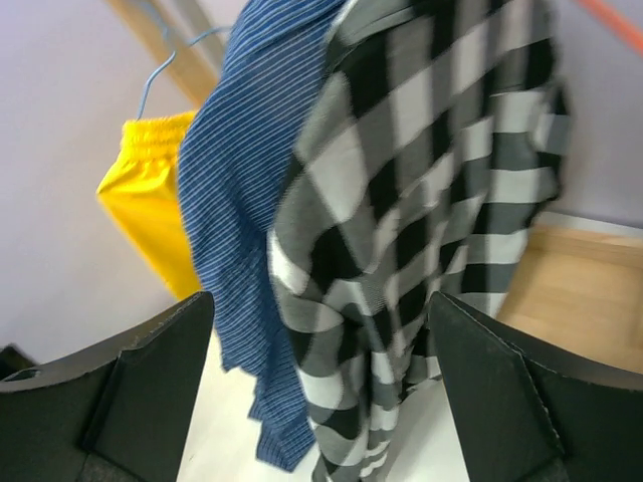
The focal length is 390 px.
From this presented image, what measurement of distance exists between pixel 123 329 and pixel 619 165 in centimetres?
95.8

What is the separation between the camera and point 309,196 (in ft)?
0.686

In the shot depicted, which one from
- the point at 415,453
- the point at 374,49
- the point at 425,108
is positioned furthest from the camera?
the point at 415,453

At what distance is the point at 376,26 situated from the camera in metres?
0.210

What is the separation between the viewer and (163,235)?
568mm

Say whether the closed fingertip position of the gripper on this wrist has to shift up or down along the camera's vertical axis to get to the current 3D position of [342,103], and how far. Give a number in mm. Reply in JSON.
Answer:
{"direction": "up", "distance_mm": 95}

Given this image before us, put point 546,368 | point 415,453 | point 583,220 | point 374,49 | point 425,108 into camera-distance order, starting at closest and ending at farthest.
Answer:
point 546,368
point 374,49
point 425,108
point 415,453
point 583,220

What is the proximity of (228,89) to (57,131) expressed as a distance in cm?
52.9

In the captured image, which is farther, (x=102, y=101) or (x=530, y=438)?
(x=102, y=101)

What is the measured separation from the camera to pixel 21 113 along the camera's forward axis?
0.625 metres

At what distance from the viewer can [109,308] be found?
0.823 m

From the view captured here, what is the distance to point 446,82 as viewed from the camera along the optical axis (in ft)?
0.896

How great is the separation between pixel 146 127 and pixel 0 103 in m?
0.320

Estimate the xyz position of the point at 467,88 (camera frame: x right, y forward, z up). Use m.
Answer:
(0.109, 0.300, 0.120)

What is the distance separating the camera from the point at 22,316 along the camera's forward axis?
2.320 ft

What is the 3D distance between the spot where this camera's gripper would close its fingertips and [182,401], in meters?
0.059

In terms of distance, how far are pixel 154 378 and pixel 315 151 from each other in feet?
0.457

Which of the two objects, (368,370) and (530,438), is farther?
(368,370)

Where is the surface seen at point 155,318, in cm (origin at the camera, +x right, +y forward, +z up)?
(-4.8, 11.1, -2.1)

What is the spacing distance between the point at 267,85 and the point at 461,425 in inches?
11.14

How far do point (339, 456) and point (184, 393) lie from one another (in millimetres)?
256

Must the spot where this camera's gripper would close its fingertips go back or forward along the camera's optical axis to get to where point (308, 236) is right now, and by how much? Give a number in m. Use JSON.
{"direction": "forward", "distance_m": 0.068}

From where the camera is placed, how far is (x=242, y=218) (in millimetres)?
368

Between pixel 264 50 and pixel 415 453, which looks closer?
pixel 264 50

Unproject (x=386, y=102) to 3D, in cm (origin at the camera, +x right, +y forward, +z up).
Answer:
(3.6, 23.1, 8.4)

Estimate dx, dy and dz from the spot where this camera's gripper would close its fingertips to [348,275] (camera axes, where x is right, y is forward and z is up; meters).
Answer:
(0.016, 0.093, 0.001)

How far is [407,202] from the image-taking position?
28.9 cm
